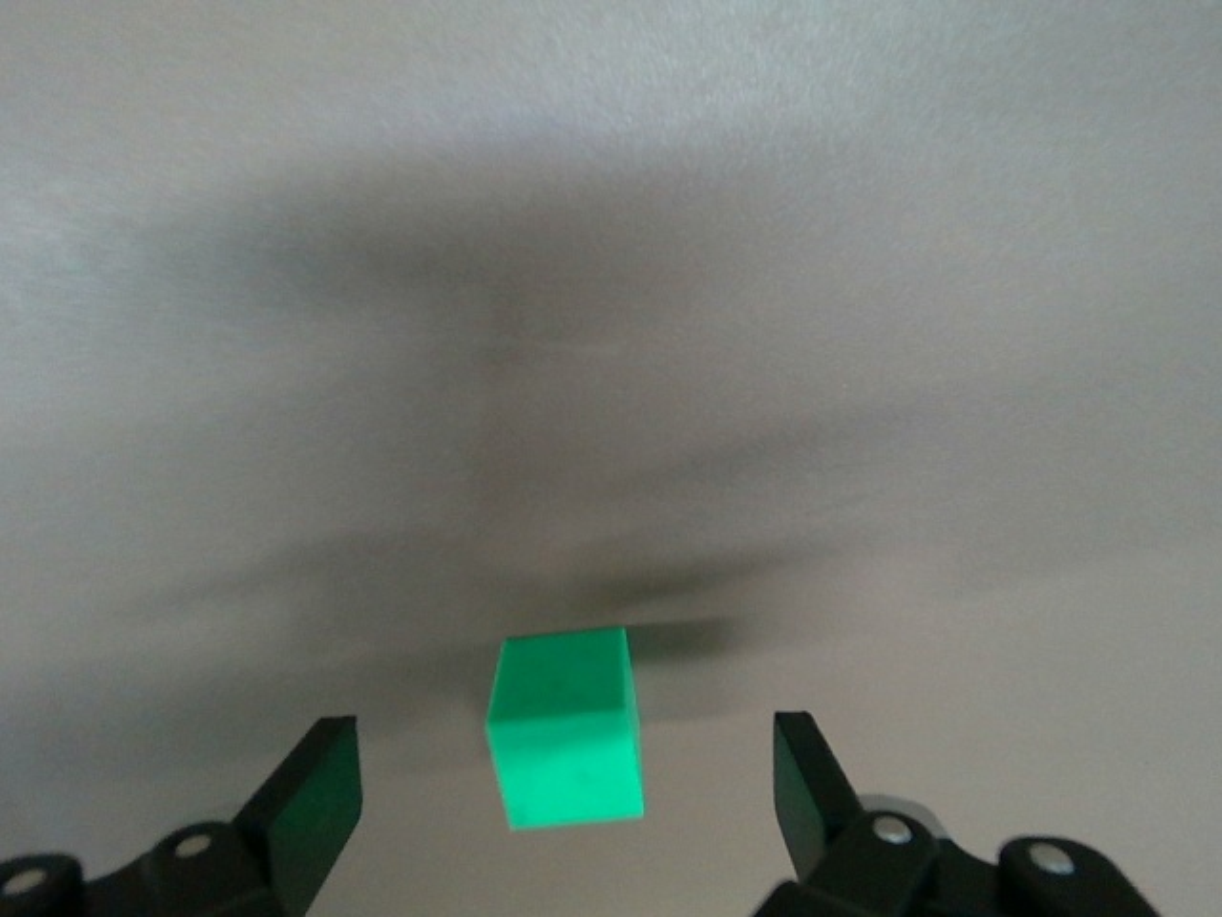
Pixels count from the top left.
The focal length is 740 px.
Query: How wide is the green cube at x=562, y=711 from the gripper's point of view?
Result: approx. 3.6 centimeters
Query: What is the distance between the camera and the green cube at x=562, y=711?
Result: approx. 17.8 centimeters
